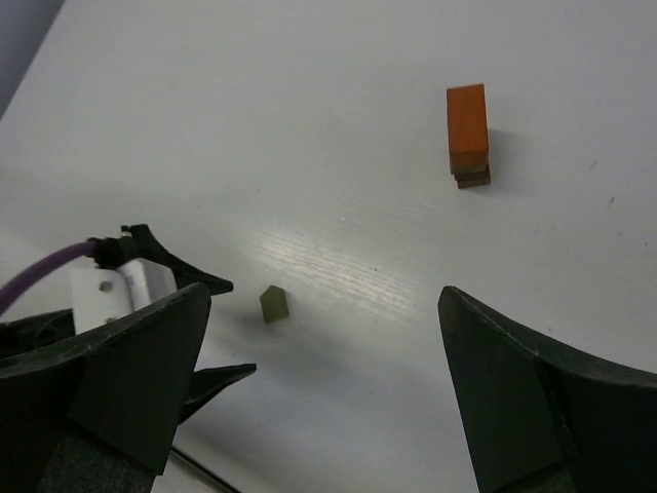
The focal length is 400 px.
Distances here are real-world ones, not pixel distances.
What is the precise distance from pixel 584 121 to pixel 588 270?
0.138 metres

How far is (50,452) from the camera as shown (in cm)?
7.0

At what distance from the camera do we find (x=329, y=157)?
0.437 m

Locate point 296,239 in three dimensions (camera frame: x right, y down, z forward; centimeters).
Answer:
(-4.4, -0.4, 42.5)

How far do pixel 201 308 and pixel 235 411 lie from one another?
297 millimetres

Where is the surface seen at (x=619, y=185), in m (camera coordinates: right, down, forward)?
(0.243, -0.050, 0.343)

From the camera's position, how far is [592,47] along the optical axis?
1.244 feet

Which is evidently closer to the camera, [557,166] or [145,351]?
[145,351]

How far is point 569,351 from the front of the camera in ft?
0.285

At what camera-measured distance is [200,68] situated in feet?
1.730

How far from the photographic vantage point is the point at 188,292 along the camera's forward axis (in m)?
0.134

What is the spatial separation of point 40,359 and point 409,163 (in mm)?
368

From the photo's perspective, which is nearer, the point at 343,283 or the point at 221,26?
the point at 343,283

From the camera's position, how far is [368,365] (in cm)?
37.1

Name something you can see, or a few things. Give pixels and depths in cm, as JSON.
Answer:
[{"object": "wood block tower", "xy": [469, 135], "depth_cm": 31.8}]

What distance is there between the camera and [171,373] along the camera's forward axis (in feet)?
0.389

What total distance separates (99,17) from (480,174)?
63.5 centimetres

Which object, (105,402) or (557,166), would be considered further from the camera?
(557,166)
